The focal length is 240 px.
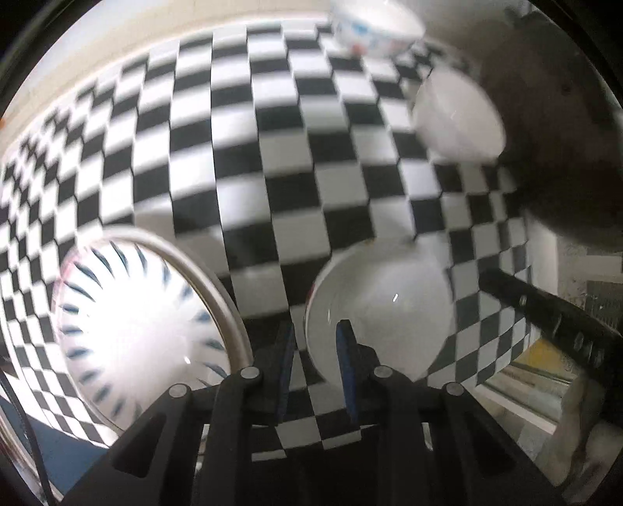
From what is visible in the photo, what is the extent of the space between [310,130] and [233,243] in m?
0.128

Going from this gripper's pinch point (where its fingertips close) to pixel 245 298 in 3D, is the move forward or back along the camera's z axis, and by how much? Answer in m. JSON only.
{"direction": "forward", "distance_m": 0.067}

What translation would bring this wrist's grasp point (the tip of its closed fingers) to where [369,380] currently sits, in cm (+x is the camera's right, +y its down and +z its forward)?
(1.8, 0.5, -5.7)

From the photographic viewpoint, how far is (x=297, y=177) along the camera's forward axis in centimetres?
20.4

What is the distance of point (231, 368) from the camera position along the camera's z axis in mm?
159

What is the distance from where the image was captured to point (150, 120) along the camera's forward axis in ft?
0.571

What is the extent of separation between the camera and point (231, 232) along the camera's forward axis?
0.194 meters

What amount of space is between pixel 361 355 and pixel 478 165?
0.989ft

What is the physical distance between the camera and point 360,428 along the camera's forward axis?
0.721 ft

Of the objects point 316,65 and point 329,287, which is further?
point 316,65

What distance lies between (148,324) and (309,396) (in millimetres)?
163

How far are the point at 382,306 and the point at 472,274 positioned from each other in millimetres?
148

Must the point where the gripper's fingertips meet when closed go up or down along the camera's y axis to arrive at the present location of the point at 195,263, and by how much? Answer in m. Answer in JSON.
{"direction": "up", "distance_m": 0.035}

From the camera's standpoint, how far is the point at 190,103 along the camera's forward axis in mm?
182

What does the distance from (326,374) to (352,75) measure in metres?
0.305

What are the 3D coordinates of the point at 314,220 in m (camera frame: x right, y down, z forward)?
(-0.001, -0.037, 0.207)

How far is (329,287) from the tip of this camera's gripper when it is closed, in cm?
4.3

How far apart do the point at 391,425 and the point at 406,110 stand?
294mm

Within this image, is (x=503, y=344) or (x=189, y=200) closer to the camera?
(x=189, y=200)

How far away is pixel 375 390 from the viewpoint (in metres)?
0.070

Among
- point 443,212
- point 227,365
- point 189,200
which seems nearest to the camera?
point 227,365

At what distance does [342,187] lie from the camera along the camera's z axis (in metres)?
0.211

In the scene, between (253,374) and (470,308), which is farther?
(470,308)

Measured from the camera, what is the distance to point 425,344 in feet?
0.616

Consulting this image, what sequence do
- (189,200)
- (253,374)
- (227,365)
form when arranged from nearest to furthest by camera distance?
(253,374) → (227,365) → (189,200)

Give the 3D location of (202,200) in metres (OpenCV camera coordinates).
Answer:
(-0.099, -0.055, 0.189)

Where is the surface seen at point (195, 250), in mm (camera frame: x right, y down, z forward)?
(-103, -12, 188)
